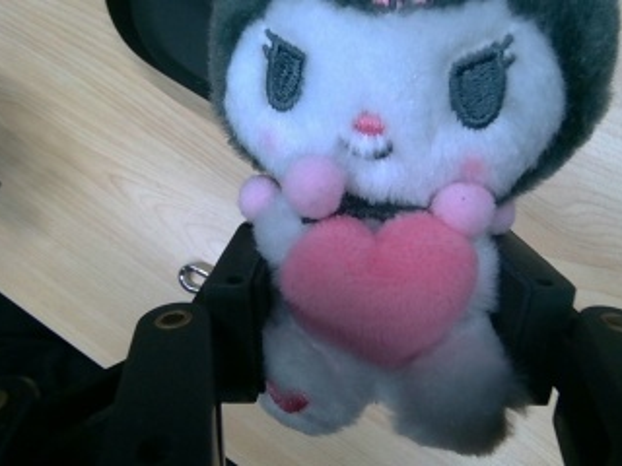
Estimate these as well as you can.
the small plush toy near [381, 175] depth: 2.8 inches.
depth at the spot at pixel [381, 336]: 2.8 inches.
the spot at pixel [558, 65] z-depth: 2.5 inches.
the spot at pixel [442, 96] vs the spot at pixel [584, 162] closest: The spot at pixel [442, 96].
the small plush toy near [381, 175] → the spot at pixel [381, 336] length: 1.1 inches.
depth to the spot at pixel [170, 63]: 12.7 inches.
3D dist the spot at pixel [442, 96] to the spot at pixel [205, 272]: 10.7 inches.
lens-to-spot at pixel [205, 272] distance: 12.4 inches.
